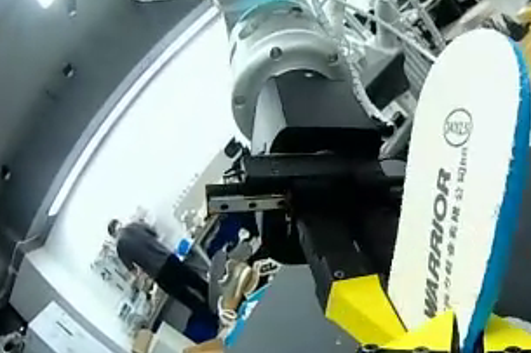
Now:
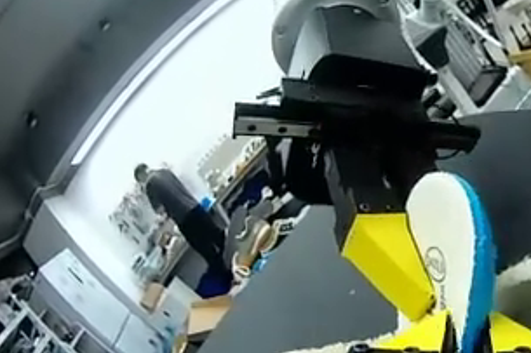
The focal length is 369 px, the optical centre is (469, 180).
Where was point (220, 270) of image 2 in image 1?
[206, 315]
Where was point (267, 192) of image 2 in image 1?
[243, 233]
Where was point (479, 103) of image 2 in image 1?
hidden
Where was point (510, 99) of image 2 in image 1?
hidden
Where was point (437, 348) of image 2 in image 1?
on the gripper
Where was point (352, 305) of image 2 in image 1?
out of view
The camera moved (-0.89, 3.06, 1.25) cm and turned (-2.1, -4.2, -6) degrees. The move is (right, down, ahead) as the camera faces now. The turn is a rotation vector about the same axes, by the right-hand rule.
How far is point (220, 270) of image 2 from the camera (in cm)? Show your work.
Same point in image 1: (206, 315)
Lens distortion: too large to triangulate
Depth: about 320.2 cm
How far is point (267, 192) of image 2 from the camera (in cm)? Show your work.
Same point in image 1: (243, 233)
Lens distortion: too large to triangulate
Depth: about 125.4 cm
